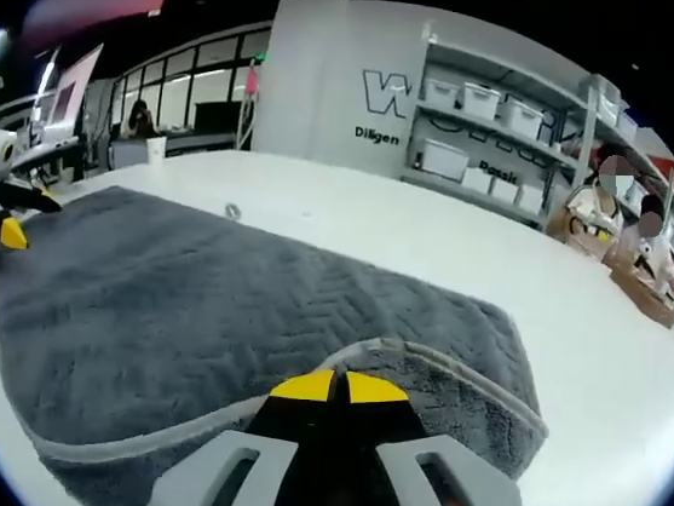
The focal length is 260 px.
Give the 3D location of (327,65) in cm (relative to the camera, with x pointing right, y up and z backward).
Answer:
(-8.8, 196.4, -217.3)

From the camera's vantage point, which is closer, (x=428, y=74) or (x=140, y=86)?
(x=428, y=74)

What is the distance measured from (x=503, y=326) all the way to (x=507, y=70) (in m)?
2.29

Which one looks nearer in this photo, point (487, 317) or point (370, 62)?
point (487, 317)

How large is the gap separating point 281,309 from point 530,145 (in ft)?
7.38

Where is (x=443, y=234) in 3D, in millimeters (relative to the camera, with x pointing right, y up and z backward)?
(190, 34, -431)

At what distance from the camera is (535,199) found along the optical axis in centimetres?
175.9

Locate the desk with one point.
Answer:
(583, 317)

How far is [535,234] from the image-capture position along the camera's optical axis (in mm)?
681

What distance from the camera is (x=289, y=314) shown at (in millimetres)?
183

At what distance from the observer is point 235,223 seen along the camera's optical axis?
12.21 inches

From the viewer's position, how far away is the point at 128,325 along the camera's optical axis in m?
0.13

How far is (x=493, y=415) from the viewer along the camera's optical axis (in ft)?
0.38

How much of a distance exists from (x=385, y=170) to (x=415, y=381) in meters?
2.56

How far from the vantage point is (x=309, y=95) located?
2345mm

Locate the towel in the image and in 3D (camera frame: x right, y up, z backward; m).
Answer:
(232, 305), at (-0.077, -0.039, -0.178)

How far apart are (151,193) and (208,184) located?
0.13m

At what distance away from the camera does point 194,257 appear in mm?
223

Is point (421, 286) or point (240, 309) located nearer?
point (240, 309)
